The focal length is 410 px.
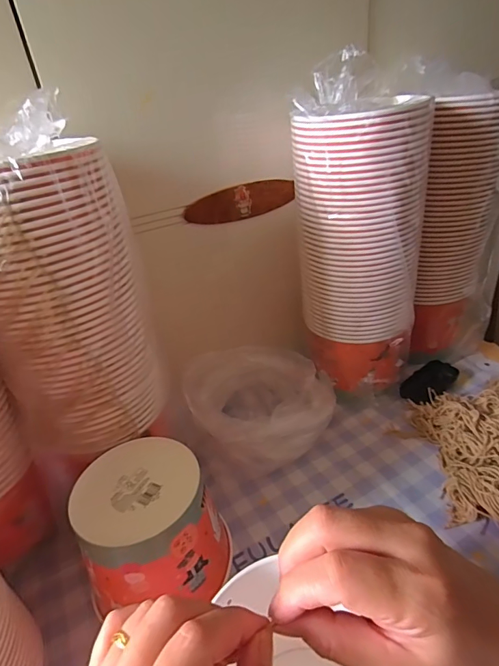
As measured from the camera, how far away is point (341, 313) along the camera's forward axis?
577 mm

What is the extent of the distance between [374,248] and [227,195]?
22.5 centimetres

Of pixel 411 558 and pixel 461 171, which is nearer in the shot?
pixel 411 558

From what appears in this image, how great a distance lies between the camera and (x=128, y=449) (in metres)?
0.462

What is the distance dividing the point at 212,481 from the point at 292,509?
4.42 inches

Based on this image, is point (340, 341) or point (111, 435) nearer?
point (111, 435)

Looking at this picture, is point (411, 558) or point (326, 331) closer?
point (411, 558)

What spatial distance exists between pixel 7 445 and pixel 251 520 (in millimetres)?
298

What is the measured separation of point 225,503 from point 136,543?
0.189 metres

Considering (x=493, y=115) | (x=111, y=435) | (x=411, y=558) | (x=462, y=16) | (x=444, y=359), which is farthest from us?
(x=462, y=16)

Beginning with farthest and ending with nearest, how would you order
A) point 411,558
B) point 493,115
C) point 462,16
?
point 462,16 → point 493,115 → point 411,558

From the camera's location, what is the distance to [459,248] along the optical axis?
63.6 centimetres

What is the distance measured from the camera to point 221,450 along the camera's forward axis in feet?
1.936

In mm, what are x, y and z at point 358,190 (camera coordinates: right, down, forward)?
(128, -167, 475)

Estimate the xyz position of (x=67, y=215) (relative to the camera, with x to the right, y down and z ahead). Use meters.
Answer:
(-0.155, -0.100, 0.345)

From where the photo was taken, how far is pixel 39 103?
37.0 centimetres

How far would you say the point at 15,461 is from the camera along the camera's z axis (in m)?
0.432

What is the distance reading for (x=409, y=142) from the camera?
453 millimetres

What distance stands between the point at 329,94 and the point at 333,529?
0.508 meters

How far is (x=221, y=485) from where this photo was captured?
1.825ft

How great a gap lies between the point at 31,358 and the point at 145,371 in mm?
123

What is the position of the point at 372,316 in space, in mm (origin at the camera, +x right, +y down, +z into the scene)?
(172, -23, 568)

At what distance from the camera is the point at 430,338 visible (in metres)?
0.729
